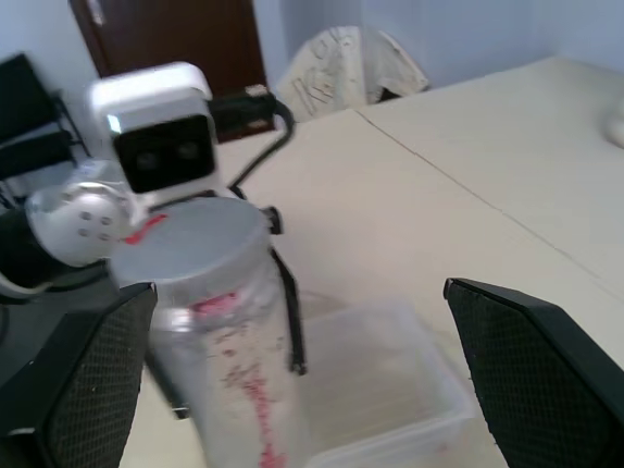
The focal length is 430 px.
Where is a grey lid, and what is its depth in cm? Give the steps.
Location: (202, 250)
Edges: (115, 275), (268, 228)
Span in the image = √((268 − 115)² + (275 − 228)²) = 160 px
Actual span ≈ 4.9 cm
Distance = focal length × actual span ÷ span in the image = 430 × 4.9 ÷ 160 = 13.2 cm
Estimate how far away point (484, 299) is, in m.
0.087
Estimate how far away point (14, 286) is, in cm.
29.3
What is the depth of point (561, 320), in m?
0.072
